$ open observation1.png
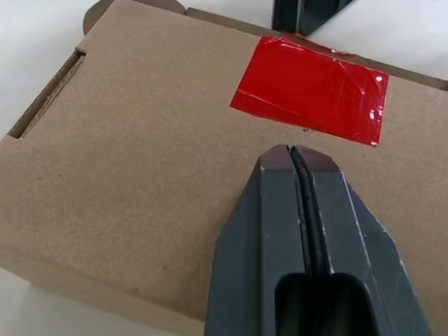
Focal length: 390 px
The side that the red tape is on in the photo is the right.
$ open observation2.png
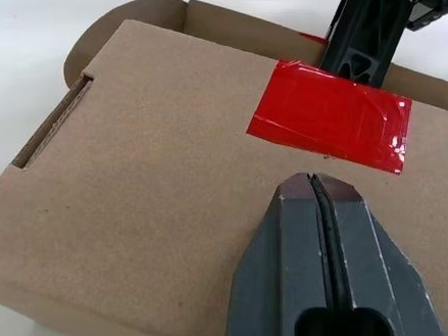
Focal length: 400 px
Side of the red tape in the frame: right.
